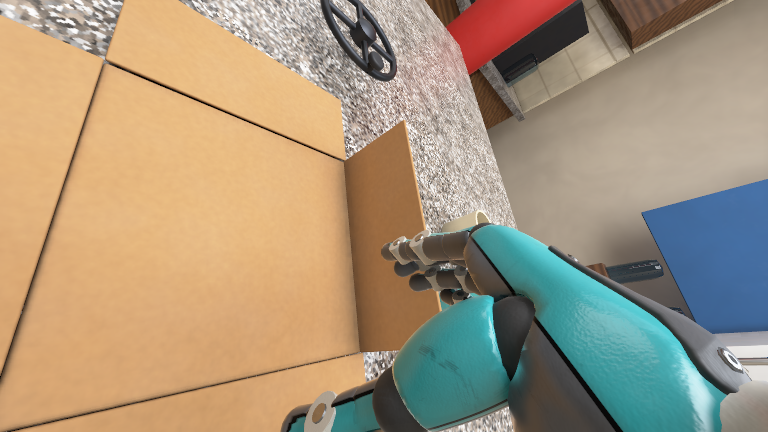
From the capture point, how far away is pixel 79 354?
0.472ft

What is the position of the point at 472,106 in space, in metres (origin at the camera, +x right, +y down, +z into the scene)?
(0.315, -0.390, 0.988)

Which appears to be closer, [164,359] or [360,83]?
[164,359]

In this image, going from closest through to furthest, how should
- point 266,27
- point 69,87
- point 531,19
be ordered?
point 69,87
point 266,27
point 531,19

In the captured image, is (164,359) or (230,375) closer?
(164,359)

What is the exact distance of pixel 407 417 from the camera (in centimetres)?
5.7

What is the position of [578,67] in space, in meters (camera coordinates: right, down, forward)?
(1.385, -1.057, 1.973)

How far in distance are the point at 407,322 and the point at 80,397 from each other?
7.90 inches

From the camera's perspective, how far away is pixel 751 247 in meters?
1.30

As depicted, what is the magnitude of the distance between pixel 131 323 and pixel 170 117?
0.15 metres

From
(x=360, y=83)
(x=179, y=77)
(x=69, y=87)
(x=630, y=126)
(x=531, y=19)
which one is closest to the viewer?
(x=69, y=87)

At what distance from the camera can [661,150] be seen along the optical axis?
6.283 ft

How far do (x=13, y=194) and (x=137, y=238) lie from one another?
5.4cm

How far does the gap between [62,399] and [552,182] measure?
273.5 centimetres

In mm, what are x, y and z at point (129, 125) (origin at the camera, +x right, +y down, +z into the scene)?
(-178, -63, 194)

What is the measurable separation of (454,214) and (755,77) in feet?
8.35

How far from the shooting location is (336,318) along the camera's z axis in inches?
10.47

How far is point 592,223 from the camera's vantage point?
2.10 meters

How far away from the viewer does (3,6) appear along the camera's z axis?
0.17 meters

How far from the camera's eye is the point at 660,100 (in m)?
1.97

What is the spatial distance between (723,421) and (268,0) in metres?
0.49

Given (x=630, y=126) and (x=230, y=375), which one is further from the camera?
(x=630, y=126)

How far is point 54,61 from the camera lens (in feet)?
0.57
